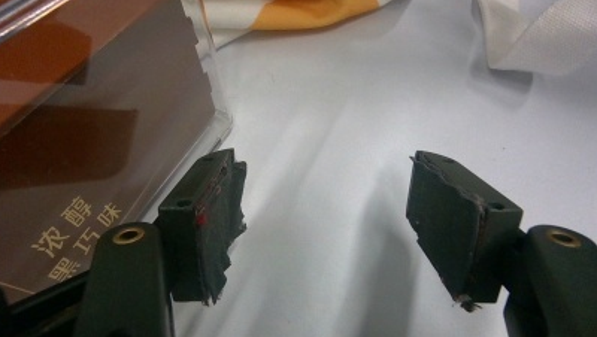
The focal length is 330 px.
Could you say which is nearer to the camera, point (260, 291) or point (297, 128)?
point (260, 291)

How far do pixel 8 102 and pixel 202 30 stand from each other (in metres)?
0.061

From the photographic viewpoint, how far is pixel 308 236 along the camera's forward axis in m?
0.114

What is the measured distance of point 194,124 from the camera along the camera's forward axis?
121 millimetres

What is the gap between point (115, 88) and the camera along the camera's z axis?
3.27 inches

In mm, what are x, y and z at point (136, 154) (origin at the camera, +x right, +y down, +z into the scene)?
(-49, -4, 98)

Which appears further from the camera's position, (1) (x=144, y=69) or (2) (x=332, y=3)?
(2) (x=332, y=3)

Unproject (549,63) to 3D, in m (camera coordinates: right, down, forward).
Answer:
(0.098, -0.041, 0.126)

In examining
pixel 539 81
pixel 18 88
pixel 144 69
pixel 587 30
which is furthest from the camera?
pixel 539 81

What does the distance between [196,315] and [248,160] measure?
59mm

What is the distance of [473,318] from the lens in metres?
0.100

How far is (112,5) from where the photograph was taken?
75 mm

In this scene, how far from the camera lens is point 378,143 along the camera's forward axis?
0.135 metres

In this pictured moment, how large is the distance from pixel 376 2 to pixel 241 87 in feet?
0.291

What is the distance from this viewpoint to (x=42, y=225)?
77 mm

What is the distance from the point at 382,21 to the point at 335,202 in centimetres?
11.5

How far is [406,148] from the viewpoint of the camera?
134mm

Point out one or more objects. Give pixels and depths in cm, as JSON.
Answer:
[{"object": "brown box", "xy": [75, 134], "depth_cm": 7.7}]
